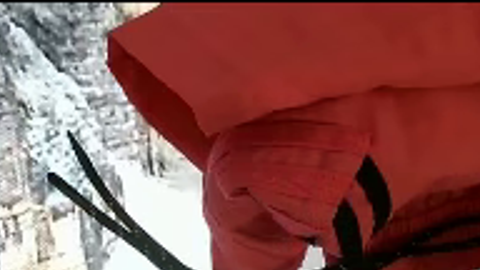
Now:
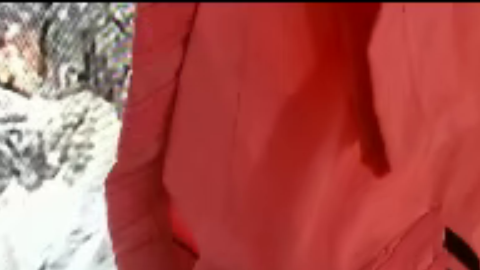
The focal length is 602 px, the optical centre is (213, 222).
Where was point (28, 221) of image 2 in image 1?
[184, 207]
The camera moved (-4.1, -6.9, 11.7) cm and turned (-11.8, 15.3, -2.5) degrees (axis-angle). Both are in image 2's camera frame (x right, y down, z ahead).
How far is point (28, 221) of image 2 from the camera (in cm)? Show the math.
In image 1: (184, 207)
Lens distortion: small
Corrected for the turn = (184, 207) rotated by (11.8, -15.3, 2.5) degrees = (17, 71)
Parallax in y = 71 - 221 = -150 px
Pixels from centre = 71 - 222 = -151 px
Depth = (focal length * move down - pixels from centre * move ahead) / parallax = (602 * (-6.9) - (-151) * 11.7) / (-150) = (-4153.8 - (-1766.7)) / (-150) = -2387.1 / (-150) = 15.9 cm
